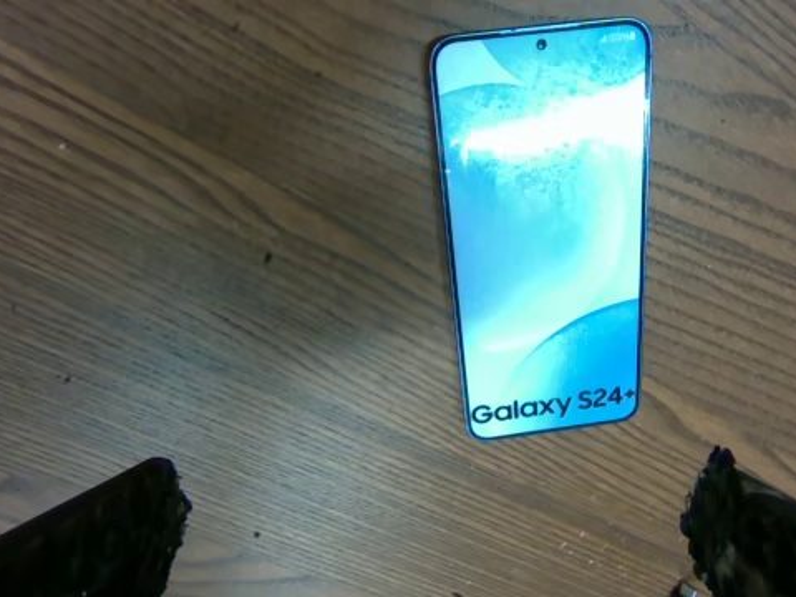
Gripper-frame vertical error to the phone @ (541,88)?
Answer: 2.2 inches up
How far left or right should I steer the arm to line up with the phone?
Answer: 1.3 inches right
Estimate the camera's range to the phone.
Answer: 7.1 inches
